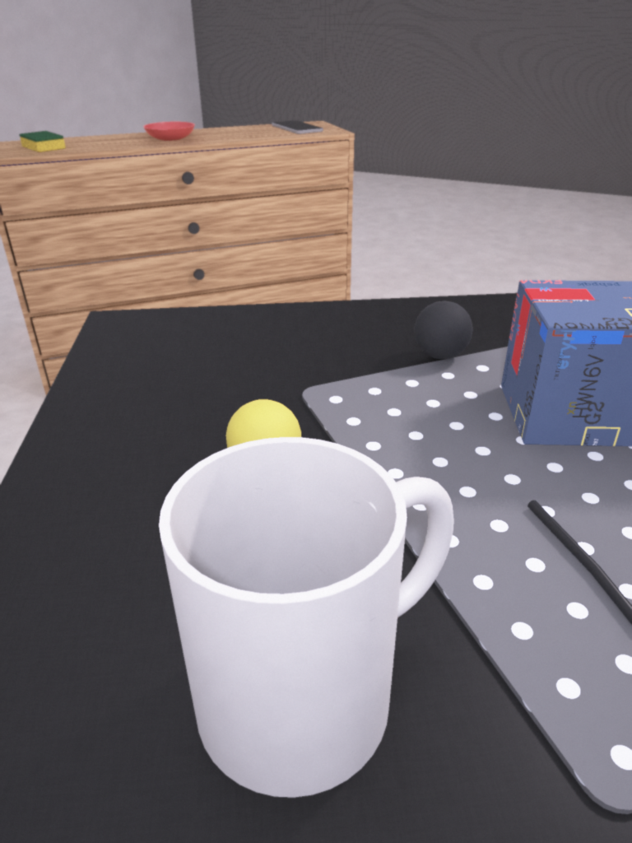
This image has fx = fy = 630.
Q1. Tell me the distance from the viewpoint to the ball at [443, 329]. Answer in mm. Reply in plain English.
A1. Approximately 451 mm.

Q2. For the spot at pixel [117, 94] and the mug at [303, 652], how much farther from the camera is the first? Answer in mm. Reply in plain English.
A2. 3217 mm more distance.

Q3. distance from camera to the spot at pixel [344, 561]? Answer in mm. Reply in plain English.
A3. The spot at pixel [344, 561] sits about 246 mm away.

